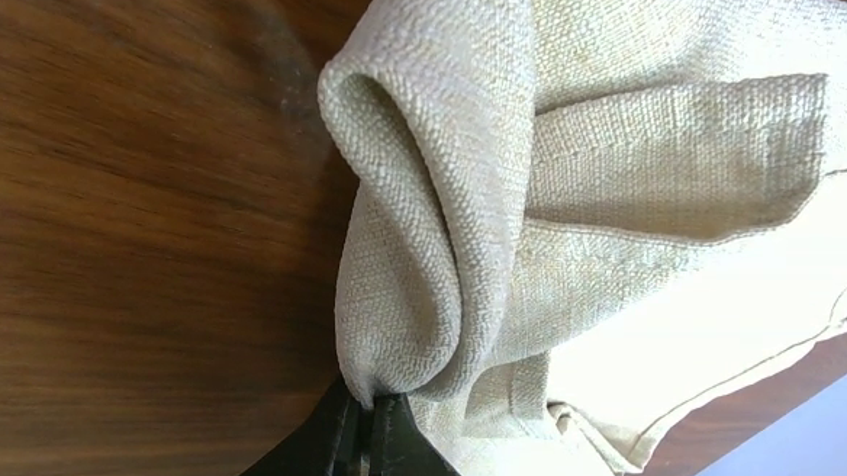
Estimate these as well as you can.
* **Euclidean distance to the cloth at pixel 596,138 from fingertips:** 3.2 inches
